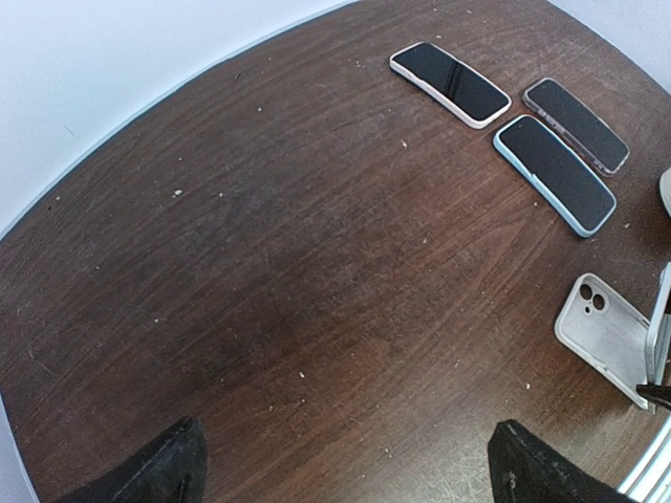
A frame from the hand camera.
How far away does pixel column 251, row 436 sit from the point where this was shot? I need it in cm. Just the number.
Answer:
26.5
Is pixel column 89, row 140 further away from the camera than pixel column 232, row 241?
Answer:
yes
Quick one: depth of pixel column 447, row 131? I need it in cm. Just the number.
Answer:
36.2
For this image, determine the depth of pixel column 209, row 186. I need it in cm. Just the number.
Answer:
35.4
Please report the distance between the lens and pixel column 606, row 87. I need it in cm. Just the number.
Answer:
39.0
